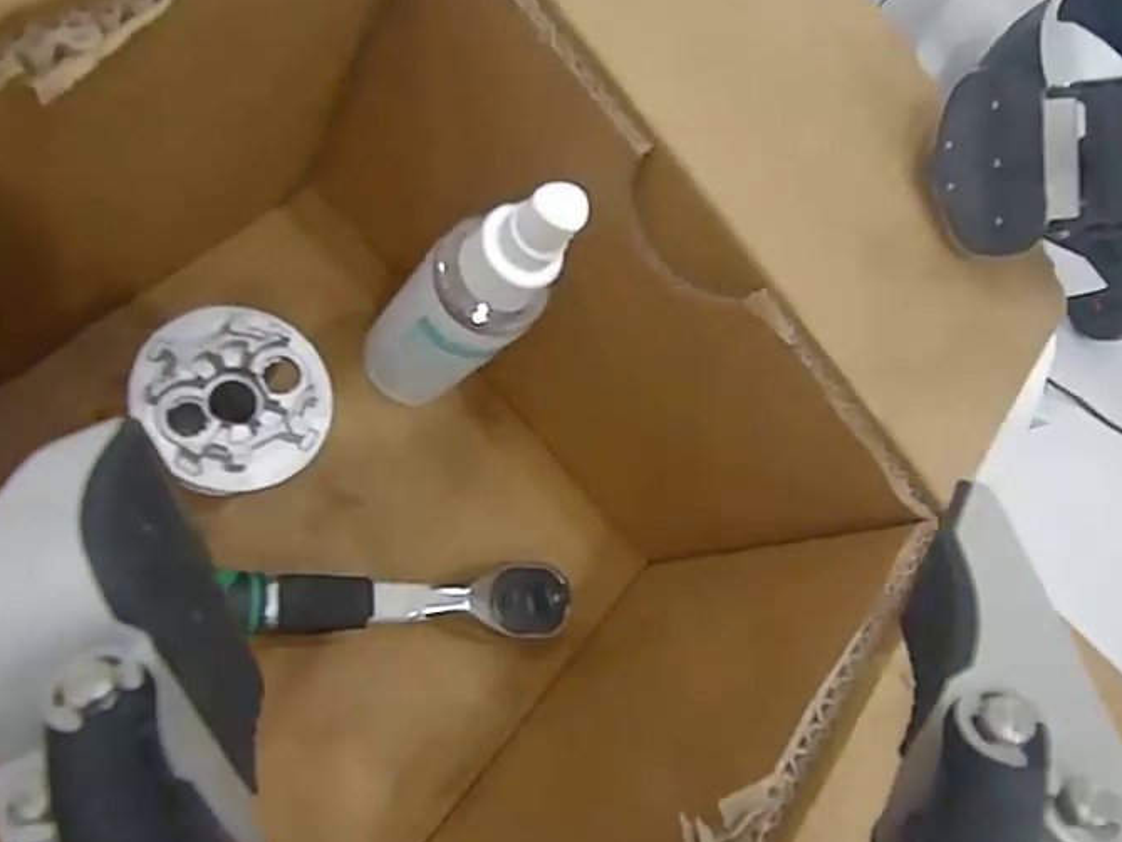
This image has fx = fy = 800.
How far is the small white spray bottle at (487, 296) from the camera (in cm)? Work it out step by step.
Physical size ≈ 3.7 cm
Edge pixels: (436, 244), (522, 331)
Apparent size = sqrt((522 - 436)^2 + (331 - 244)^2) = 122 px
Depth = focal length * physical size / apparent size = 800 * 3.7 / 122 = 24.3 cm
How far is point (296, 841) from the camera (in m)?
0.27
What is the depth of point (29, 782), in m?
0.08
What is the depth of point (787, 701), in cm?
20.9
